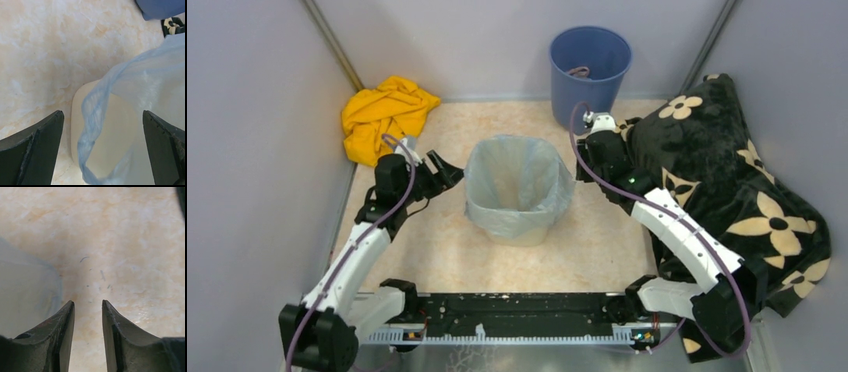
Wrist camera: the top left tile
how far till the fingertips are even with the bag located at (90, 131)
18 millimetres
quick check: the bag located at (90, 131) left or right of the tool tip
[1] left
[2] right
1
